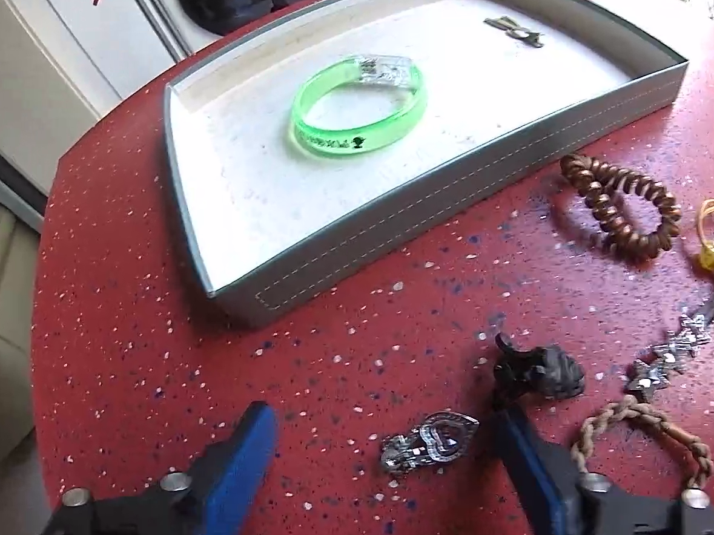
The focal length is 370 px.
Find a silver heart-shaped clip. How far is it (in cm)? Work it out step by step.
Location: (430, 445)
Edge pixels: (380, 462), (479, 423)
Apparent span = sqrt((479 - 380)^2 + (462 - 423)^2) = 106 px
Physical span: about 3.6 cm
Distance = focal length * physical span / apparent span = 370 * 3.6 / 106 = 12.6 cm
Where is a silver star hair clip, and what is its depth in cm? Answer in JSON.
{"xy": [676, 347], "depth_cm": 11.0}
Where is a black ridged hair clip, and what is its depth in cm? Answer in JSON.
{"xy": [542, 370], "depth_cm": 9.8}
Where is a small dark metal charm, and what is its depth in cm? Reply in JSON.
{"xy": [514, 27], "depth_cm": 20.1}
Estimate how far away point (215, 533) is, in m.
0.064
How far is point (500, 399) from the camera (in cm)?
11.7
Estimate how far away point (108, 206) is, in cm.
21.4
